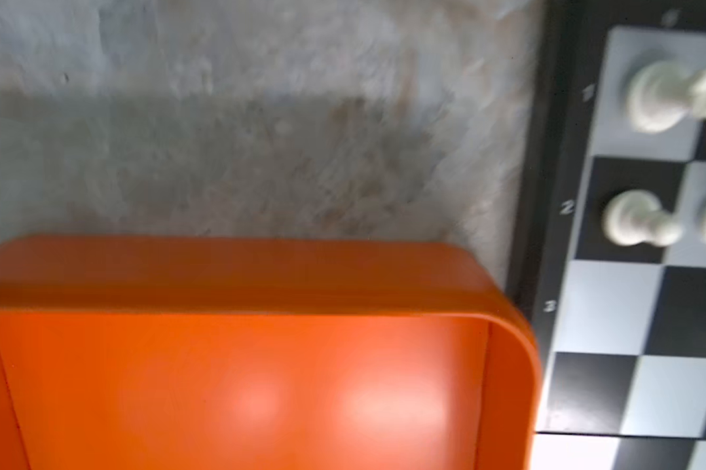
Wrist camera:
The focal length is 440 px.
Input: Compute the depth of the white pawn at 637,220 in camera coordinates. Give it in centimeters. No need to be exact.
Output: It's about 13 cm away.
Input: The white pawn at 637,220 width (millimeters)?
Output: 21 mm
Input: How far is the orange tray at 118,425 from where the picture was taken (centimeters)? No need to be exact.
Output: About 18 cm.
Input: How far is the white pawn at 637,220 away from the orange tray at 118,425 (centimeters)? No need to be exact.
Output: Around 20 cm.
